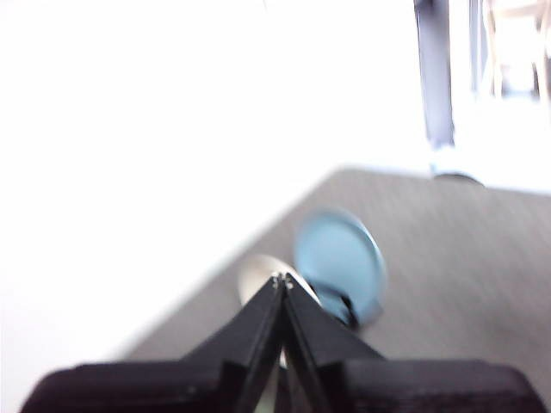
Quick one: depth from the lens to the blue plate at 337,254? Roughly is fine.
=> Roughly 75 centimetres
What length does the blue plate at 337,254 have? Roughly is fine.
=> Roughly 22 centimetres
